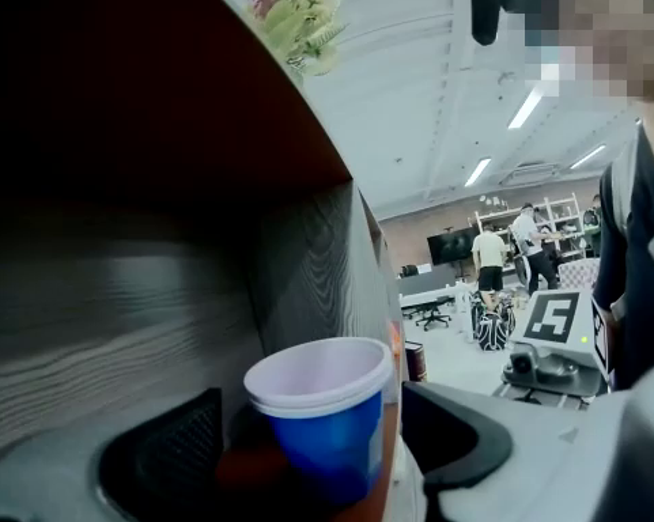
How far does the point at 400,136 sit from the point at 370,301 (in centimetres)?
317.5

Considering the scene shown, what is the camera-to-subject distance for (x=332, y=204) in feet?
0.59

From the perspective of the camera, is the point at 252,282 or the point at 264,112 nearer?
the point at 264,112

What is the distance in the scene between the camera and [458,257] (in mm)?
3894

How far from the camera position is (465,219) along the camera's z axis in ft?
13.22

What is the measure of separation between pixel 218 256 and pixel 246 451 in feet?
0.57

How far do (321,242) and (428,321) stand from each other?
3.91 m

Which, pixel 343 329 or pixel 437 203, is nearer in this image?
pixel 343 329

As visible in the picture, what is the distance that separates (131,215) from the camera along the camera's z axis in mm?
106

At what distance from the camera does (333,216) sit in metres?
0.18

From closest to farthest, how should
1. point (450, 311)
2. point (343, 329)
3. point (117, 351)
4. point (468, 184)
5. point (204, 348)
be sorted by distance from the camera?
point (117, 351)
point (204, 348)
point (343, 329)
point (450, 311)
point (468, 184)

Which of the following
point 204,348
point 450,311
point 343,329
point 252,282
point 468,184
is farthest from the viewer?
point 468,184

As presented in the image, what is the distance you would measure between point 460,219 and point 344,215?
16.063ft

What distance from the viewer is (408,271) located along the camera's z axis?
4203 millimetres

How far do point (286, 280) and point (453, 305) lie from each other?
14.049 feet

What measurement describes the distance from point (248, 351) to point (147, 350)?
9.8cm

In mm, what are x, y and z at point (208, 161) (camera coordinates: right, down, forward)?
(-66, -60, 104)

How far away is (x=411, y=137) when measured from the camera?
105.36 inches

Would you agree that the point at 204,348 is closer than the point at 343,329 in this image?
Yes

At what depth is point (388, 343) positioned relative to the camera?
0.538 feet

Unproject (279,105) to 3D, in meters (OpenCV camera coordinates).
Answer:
(-0.020, -0.073, 0.084)

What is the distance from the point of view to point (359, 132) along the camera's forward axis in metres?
2.45

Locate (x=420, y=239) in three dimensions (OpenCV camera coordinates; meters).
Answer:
(2.037, -0.489, 4.363)
